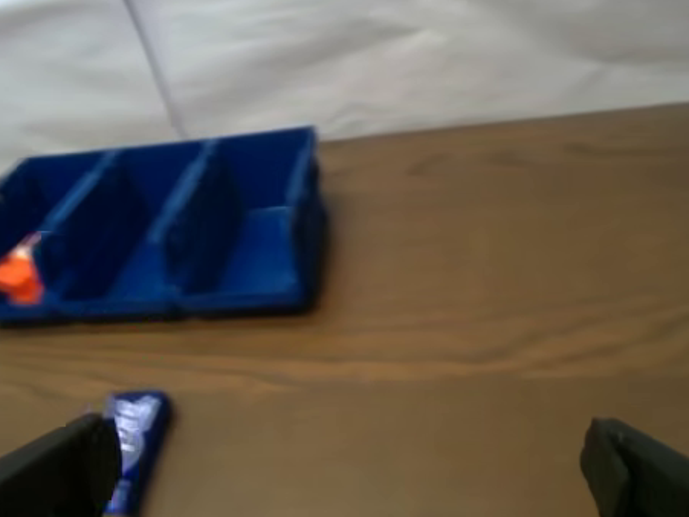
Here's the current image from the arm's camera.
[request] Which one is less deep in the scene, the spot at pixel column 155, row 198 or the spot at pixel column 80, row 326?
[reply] The spot at pixel column 80, row 326
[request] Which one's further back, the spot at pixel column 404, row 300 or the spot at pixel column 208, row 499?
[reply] The spot at pixel column 404, row 300
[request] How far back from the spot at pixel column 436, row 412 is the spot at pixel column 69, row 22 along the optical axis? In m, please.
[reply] 0.222 metres
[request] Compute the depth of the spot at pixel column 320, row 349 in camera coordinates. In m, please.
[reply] 0.351 metres
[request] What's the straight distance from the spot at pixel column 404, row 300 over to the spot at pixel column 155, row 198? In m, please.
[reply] 0.279 metres
